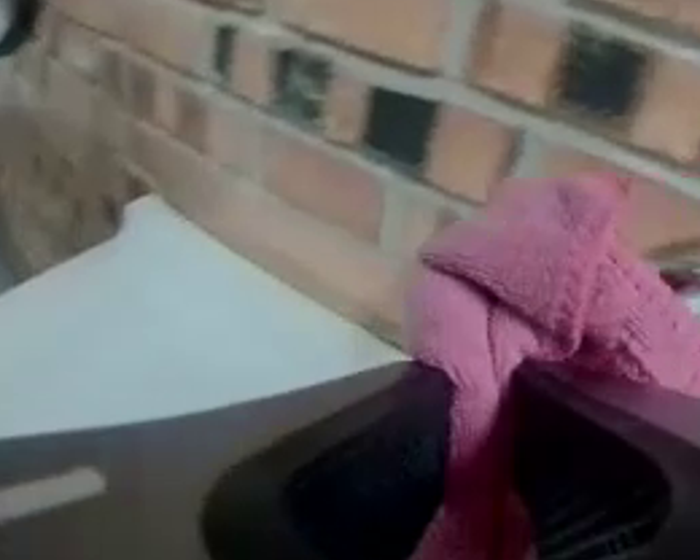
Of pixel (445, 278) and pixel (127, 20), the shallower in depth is pixel (445, 278).
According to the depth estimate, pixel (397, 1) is 18 centimetres from the camera.
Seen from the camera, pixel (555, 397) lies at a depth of 8 centimetres.
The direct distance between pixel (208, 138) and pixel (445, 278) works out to 27 centimetres.
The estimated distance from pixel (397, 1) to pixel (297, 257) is 20 centimetres.
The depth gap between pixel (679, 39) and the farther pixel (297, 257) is 21 centimetres.
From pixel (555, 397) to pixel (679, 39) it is 16 centimetres.
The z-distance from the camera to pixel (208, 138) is 32 centimetres.
